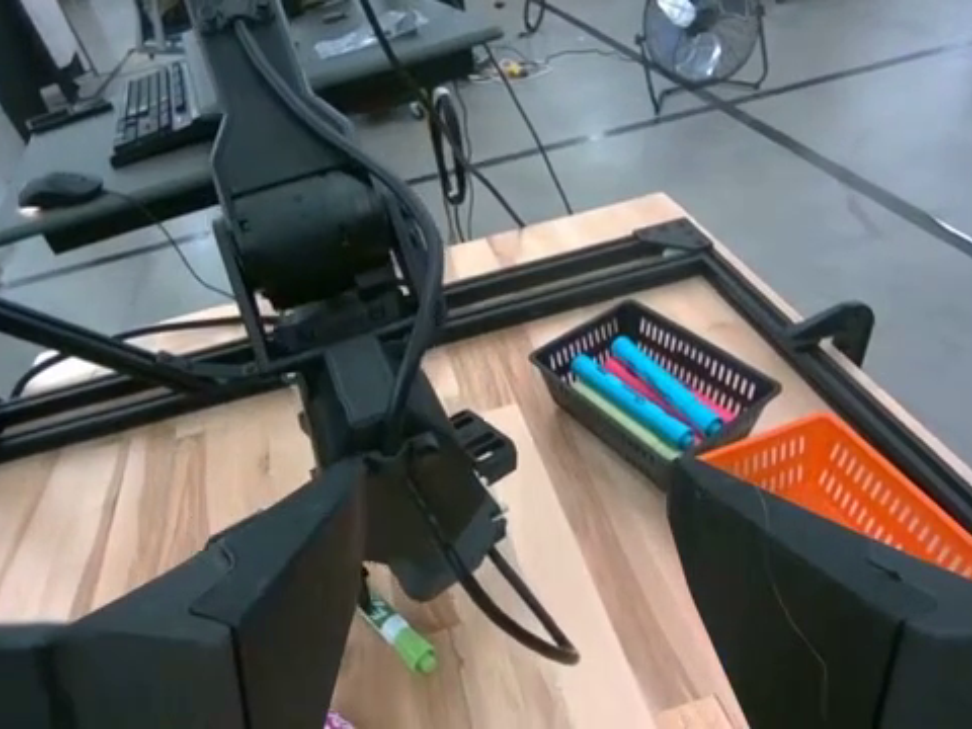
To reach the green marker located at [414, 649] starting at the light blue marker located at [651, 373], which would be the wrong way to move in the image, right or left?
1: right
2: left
1
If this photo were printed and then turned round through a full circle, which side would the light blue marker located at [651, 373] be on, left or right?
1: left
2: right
2
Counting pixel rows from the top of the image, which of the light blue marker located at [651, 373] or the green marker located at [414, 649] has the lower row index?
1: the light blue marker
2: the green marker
1
